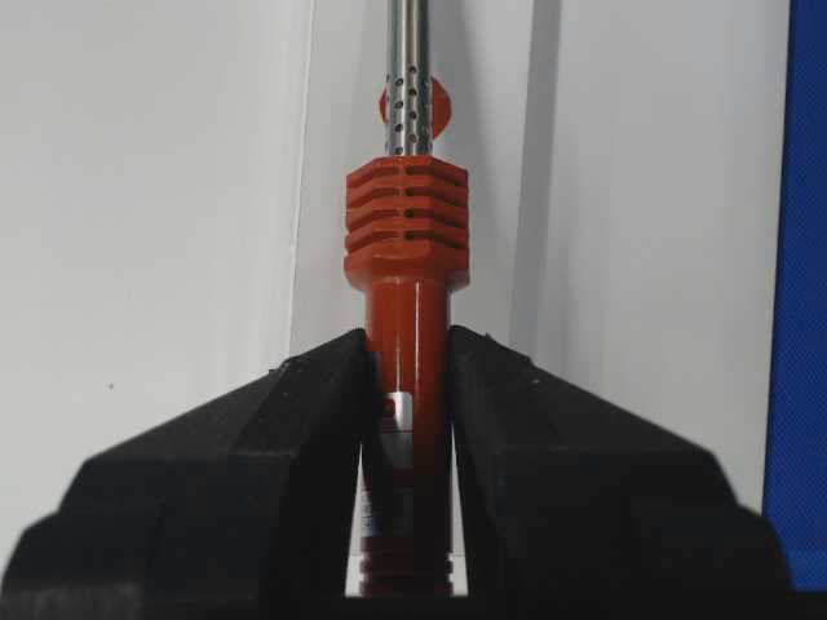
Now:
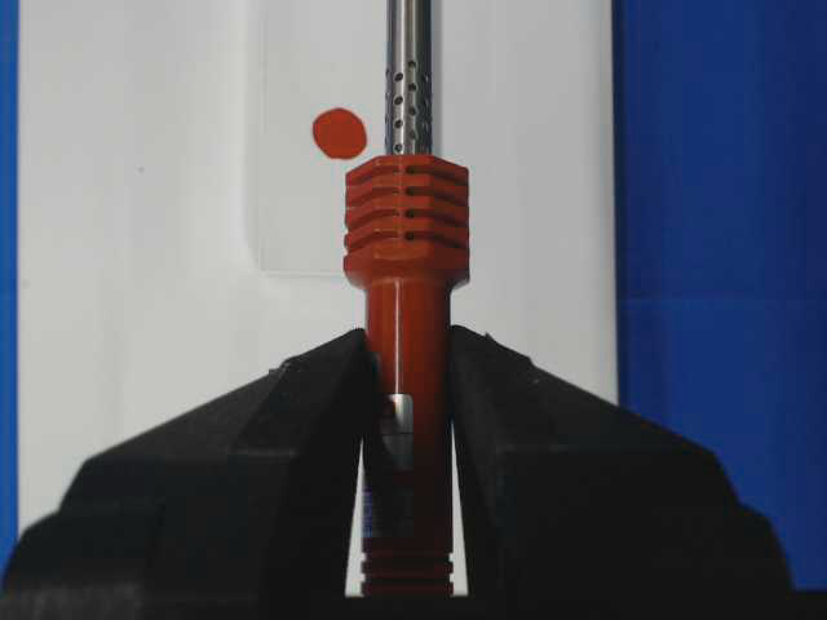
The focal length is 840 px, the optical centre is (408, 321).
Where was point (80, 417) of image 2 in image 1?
out of view
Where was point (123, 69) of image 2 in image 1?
[90, 234]
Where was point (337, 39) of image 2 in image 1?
hidden
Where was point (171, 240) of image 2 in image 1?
hidden
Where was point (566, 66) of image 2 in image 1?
[713, 237]
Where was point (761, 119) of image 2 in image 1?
out of view
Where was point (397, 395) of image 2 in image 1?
moved
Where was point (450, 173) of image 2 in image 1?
on the gripper
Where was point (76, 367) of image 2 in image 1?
out of view
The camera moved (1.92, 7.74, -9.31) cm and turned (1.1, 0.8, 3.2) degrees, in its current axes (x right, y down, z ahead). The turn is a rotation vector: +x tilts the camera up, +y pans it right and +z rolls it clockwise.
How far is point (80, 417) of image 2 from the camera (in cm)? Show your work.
Match in image 1: out of view, so can't triangulate
Depth ≈ 29.4 cm
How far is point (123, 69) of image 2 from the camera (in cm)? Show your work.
Match in image 1: (90, 234)
Lens distortion: small
Corrected for the turn = (90, 234) rotated by (-1.1, -0.8, -3.2) degrees = (73, 268)
Parallax in y = 268 - 69 = 199 px
Pixels from centre = 268 - 321 = -53 px
Depth = (focal length × move down - pixels from centre × move ahead) / parallax = (840 × 7.74 - (-53) × (-9.31)) / 199 = (6501.6 - 493.43) / 199 = 6008.17 / 199 = 30.2 cm
